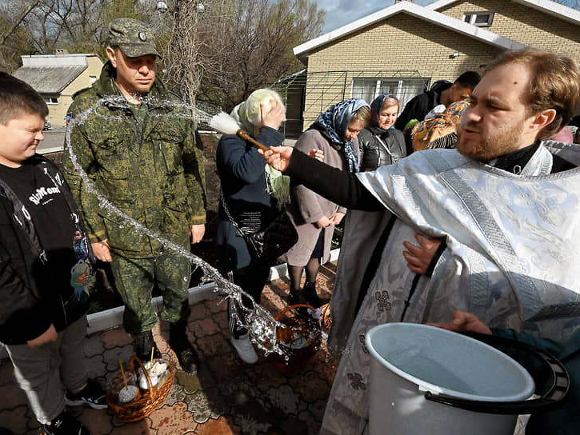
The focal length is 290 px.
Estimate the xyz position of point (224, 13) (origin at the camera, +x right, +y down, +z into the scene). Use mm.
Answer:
(-1882, -5856, 8417)

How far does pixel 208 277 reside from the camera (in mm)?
3837

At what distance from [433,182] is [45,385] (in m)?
2.47

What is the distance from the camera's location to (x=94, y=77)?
97.0 ft

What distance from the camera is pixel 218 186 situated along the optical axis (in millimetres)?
5814

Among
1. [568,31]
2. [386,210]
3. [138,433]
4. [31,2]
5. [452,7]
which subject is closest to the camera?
[386,210]

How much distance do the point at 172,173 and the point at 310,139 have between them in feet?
4.46

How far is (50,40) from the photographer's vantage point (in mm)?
28200

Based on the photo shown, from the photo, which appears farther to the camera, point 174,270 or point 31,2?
point 31,2

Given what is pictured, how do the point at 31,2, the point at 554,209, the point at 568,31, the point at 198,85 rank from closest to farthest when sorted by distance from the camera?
the point at 554,209 < the point at 198,85 < the point at 568,31 < the point at 31,2

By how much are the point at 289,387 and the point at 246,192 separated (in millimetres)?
1704

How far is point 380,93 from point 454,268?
13.4 m

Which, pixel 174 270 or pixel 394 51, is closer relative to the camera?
pixel 174 270

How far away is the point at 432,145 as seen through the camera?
2942 millimetres

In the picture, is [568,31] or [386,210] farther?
[568,31]

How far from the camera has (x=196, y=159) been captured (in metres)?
2.35

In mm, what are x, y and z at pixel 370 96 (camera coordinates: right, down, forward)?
(3733, -5603, 13575)

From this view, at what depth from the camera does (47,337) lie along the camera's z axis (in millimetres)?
1577

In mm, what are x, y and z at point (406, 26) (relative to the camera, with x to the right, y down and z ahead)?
(4911, -8025, 12348)

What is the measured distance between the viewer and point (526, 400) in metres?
0.68

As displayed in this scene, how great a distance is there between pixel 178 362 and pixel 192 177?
169cm

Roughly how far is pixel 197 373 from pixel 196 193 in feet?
5.15

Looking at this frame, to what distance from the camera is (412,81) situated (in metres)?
13.0
